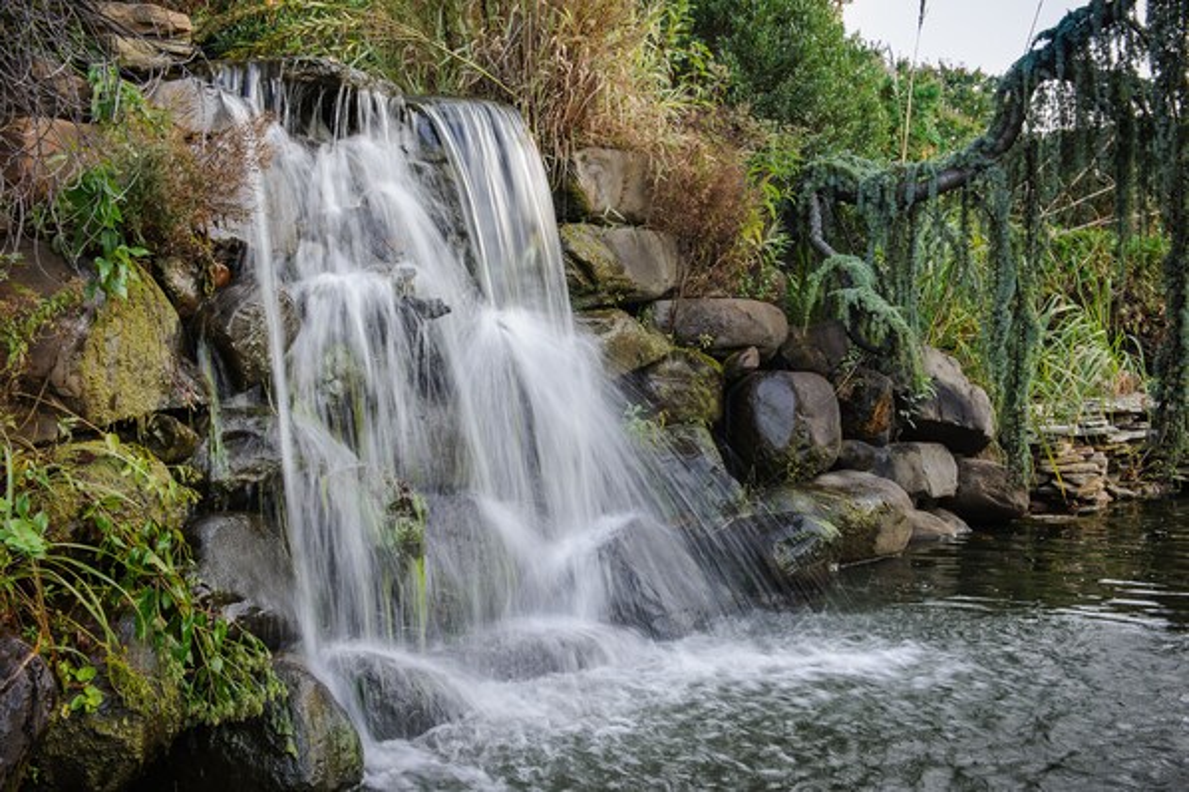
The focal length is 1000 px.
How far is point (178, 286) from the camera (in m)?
4.715
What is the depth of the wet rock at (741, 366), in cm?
748.4
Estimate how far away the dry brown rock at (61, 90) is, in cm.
423.4
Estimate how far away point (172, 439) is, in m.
4.254
